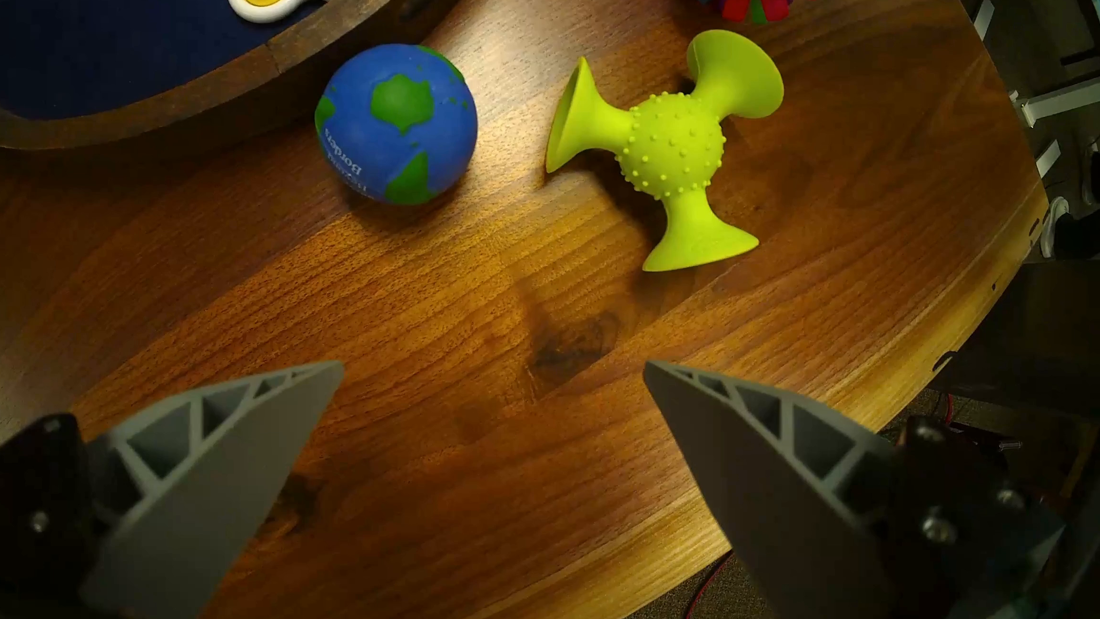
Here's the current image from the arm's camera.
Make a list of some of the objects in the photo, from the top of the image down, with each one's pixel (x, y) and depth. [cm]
- blue globe ball: [398, 123], 16.2 cm
- yellow-green suction cup toy: [669, 146], 18.9 cm

